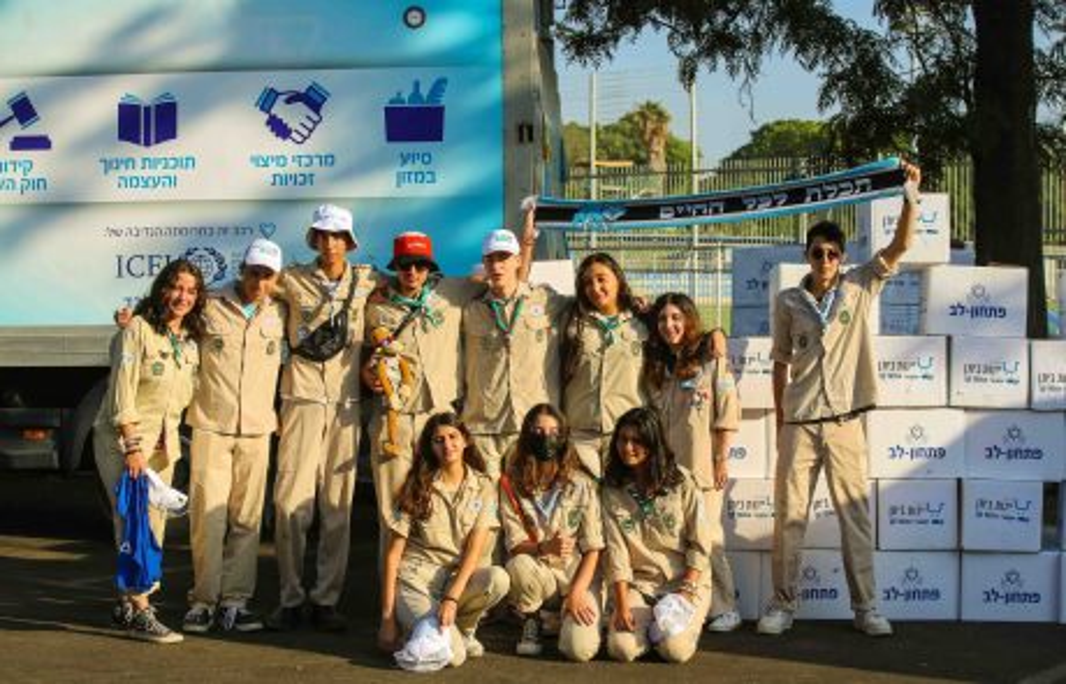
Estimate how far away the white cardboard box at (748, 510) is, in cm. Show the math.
Opposite edges: (749, 479), (749, 550)
True size ≈ 34.7 cm
Size in the image = 550 - 479 = 71 px
Focal length ≈ 1670 px
Depth = focal length * true size / size in the image = 1670 * 34.7 / 71 = 816.2 cm
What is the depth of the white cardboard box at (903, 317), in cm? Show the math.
Opposite edges: (880, 319), (920, 319)
True size ≈ 22.4 cm
Size in the image = 920 - 880 = 40 px
Depth = focal length * true size / size in the image = 1670 * 22.4 / 40 = 935.2 cm
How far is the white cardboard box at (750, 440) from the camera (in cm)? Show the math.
Opposite edges: (752, 409), (748, 478)
True size ≈ 33.6 cm
Size in the image = sqrt((752 - 748)^2 + (478 - 409)^2) = 69 px
Depth = focal length * true size / size in the image = 1670 * 33.6 / 69 = 813.2 cm
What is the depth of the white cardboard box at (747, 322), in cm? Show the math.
Opposite edges: (731, 320), (770, 320)
True size ≈ 22.0 cm
Size in the image = 770 - 731 = 39 px
Depth = focal length * true size / size in the image = 1670 * 22.0 / 39 = 942.1 cm
